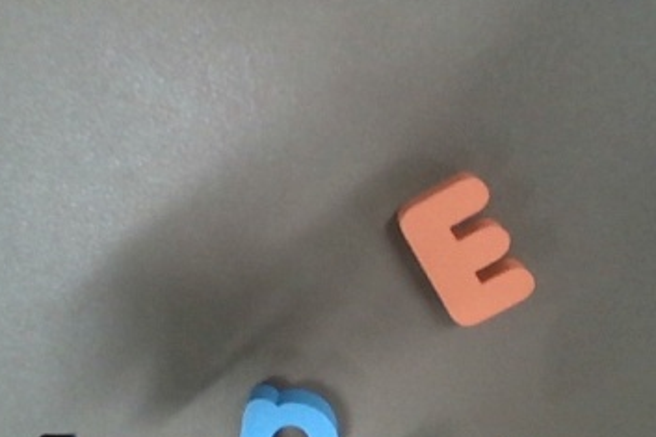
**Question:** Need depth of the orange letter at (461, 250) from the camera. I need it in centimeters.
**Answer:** 15.9 cm

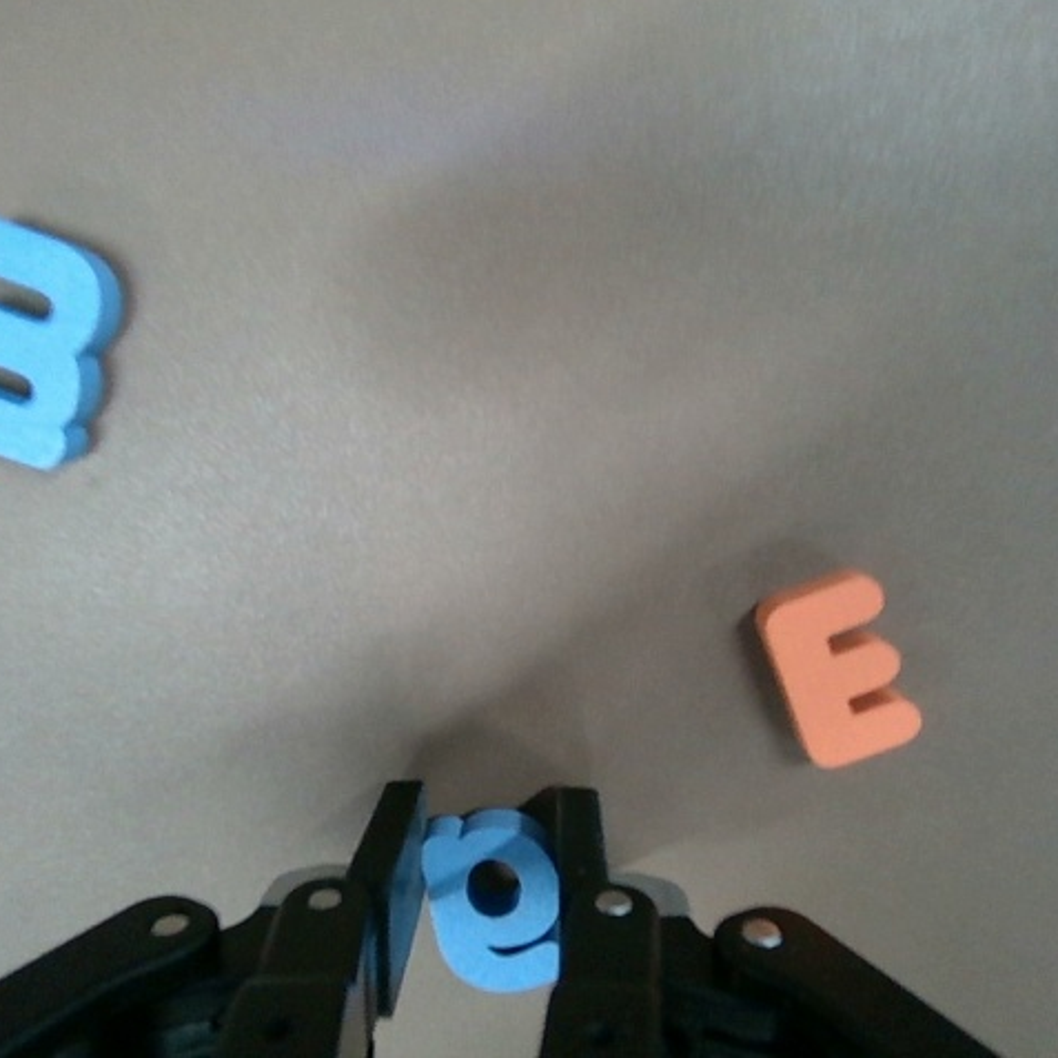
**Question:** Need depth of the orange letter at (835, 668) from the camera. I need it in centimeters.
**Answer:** 14.6 cm

